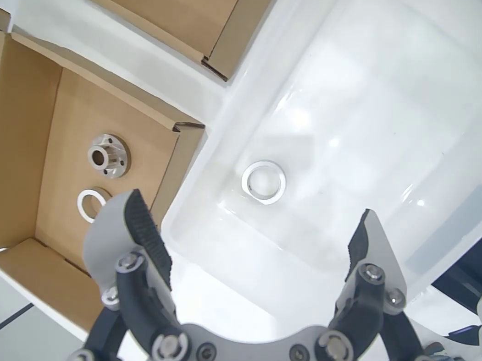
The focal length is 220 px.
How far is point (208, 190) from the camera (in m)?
0.272
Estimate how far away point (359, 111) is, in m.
0.218
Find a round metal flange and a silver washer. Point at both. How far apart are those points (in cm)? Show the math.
Round metal flange: pixel (108, 155), depth ≈ 25.9 cm
Silver washer: pixel (265, 199), depth ≈ 25.1 cm
Difference across the image ≈ 19.6 cm
Depth difference = 25.9 − 25.1 = 0.8 cm
Straight-line distance = √(difference across the image² + depth difference²) = √(19.6² + 0.8²) = 19.6 cm
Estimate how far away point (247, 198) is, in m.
0.266
